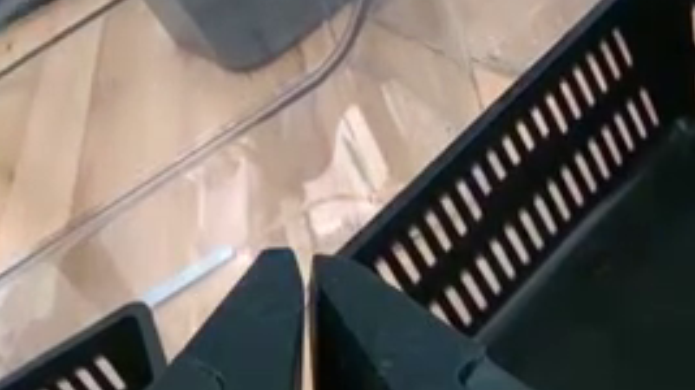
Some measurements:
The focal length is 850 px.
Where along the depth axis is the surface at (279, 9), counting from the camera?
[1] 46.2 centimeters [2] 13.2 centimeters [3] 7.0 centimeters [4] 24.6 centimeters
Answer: 1
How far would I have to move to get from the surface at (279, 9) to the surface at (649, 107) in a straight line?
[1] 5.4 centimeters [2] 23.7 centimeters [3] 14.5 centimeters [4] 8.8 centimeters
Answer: 2
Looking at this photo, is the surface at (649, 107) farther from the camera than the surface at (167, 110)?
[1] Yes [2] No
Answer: 2
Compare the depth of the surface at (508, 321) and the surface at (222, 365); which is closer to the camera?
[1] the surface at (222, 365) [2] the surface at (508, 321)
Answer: 1
